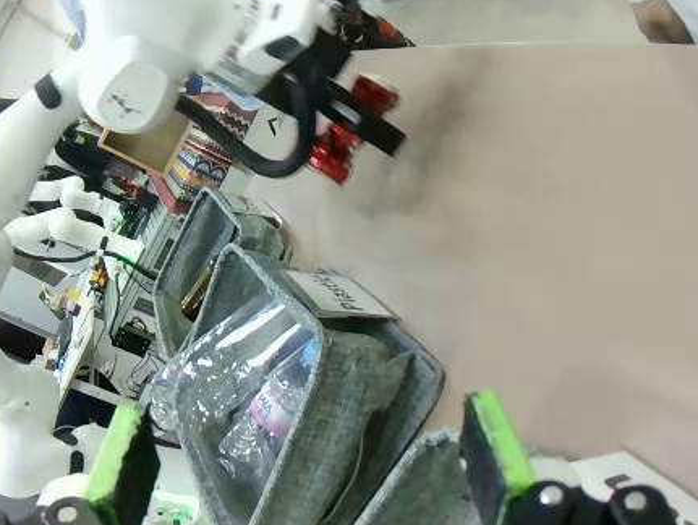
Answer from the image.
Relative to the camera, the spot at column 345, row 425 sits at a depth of 41.9 cm.
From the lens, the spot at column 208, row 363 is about 66.6 cm away.
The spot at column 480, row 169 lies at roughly 52.4 cm from the camera.
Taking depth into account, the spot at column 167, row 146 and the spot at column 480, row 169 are 236.3 cm apart.
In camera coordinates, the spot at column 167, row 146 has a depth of 262.8 cm.
